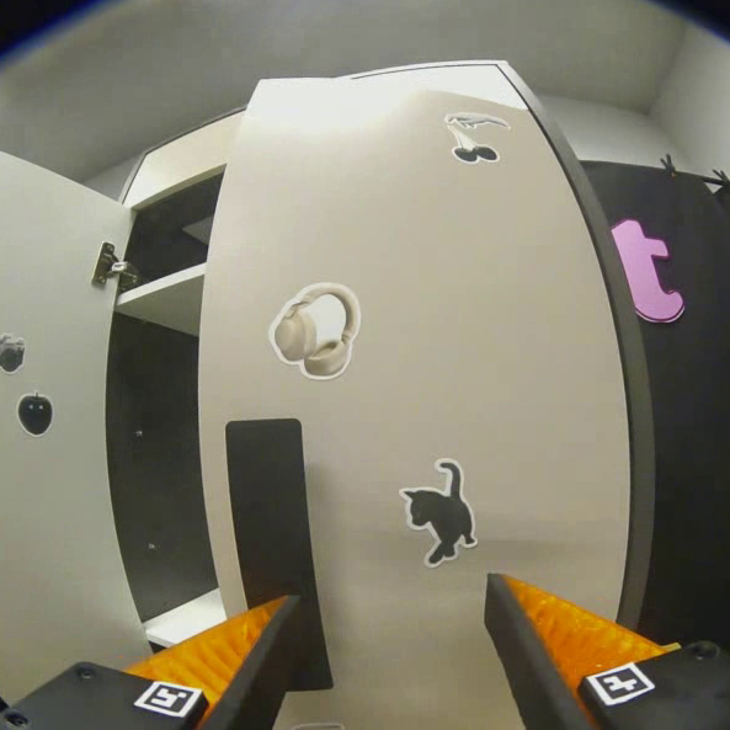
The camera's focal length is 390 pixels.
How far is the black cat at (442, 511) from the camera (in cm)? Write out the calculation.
True span ≈ 4.0 cm
Endpoints: (409, 521), (468, 504)
Apparent span = √((468 - 409)² + (521 - 504)²) = 61 px
Distance = focal length · true span / apparent span = 390 · 4.0 / 61 = 25.6 cm
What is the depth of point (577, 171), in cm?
24.4
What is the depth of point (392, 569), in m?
0.25
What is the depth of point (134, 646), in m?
0.34
